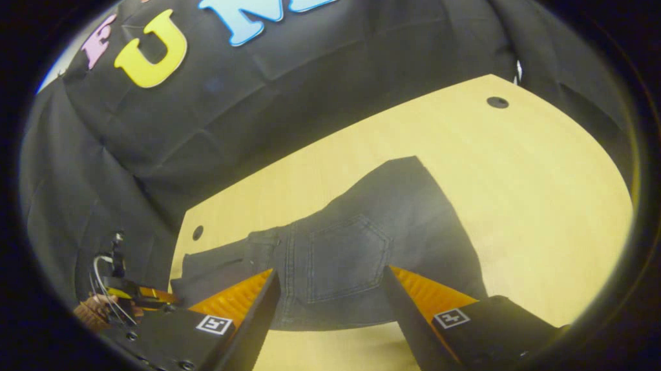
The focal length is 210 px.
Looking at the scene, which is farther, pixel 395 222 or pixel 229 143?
pixel 229 143

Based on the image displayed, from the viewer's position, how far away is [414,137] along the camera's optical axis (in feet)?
1.27

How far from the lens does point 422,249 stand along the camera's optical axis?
197mm

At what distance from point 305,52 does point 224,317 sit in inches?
27.20

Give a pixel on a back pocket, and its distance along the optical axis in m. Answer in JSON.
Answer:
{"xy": [344, 257], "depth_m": 0.235}

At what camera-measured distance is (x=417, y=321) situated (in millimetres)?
77

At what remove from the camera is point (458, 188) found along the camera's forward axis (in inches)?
10.60

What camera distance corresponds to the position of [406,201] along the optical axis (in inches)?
9.46

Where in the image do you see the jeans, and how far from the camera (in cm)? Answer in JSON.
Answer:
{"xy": [366, 237], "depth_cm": 23.6}

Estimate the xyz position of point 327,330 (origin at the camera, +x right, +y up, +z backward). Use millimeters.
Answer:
(-3, -202, -195)

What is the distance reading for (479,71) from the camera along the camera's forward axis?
1.703 ft

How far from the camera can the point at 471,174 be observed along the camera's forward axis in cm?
27.2

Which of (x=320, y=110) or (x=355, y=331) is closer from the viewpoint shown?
(x=355, y=331)

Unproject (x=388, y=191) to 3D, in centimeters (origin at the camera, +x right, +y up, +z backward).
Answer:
(7.5, -1.0, -25.9)

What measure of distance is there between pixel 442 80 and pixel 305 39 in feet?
1.60

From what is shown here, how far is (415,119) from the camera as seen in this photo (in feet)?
1.40

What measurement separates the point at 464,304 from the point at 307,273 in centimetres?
20.4

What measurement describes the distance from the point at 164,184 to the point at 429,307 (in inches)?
43.64

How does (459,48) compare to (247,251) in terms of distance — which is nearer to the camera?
(247,251)
